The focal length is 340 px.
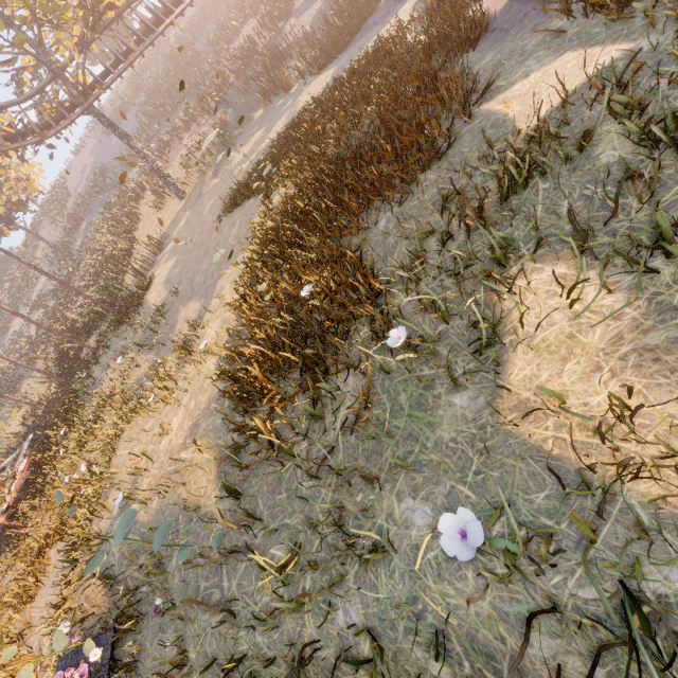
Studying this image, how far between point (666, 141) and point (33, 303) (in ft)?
187

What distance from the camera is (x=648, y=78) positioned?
3.12m

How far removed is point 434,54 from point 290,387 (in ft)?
24.4

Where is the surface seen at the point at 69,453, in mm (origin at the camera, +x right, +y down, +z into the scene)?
(-8891, 3791, 11180)

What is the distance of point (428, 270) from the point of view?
12.2 ft

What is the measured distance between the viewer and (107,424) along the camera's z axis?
9953mm

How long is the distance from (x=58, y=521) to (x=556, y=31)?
47.0ft

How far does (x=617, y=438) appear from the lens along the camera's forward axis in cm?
192

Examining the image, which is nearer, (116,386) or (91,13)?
(116,386)

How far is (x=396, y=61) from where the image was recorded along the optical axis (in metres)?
8.05

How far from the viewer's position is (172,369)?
8094 millimetres

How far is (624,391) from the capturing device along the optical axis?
79.2 inches

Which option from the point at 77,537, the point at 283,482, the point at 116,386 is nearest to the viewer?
the point at 283,482

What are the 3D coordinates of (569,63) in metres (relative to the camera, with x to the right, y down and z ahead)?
(2.75, -3.29, 4.04)

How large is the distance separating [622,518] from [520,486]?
48cm

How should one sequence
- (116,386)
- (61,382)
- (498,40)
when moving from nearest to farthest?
(498,40) < (116,386) < (61,382)

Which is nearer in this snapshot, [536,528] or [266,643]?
[536,528]

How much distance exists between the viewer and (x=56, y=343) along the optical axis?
19922 millimetres

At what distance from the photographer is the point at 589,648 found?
1.81m

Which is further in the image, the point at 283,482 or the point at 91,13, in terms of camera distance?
the point at 91,13

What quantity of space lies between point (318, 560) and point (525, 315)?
256 centimetres

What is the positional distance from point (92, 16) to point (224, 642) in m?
25.8

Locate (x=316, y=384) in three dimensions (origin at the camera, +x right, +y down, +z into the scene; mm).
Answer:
(-238, 471, 3547)
